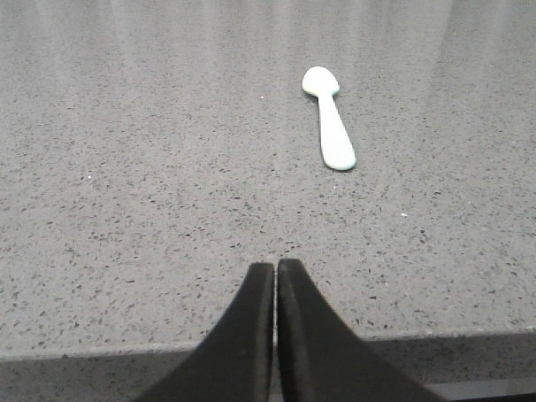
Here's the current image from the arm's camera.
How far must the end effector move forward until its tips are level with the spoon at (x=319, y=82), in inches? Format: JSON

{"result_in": 11.6}

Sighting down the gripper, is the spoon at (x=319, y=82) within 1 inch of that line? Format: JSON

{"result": false}

